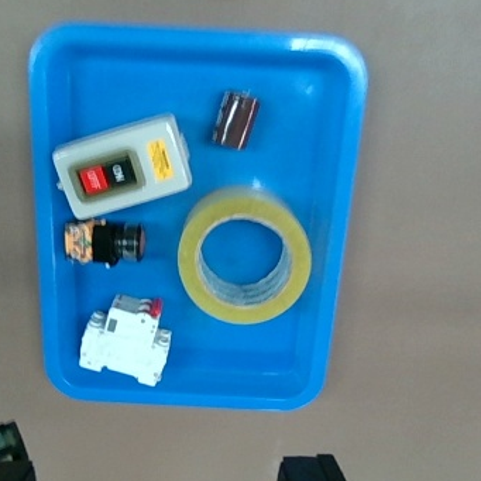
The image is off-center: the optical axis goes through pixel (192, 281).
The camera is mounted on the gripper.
Q1. quick one: x, y, z of the tape from the camera in meters? axes x right, y down, z forward.
A1. (0.041, 0.020, 0.478)

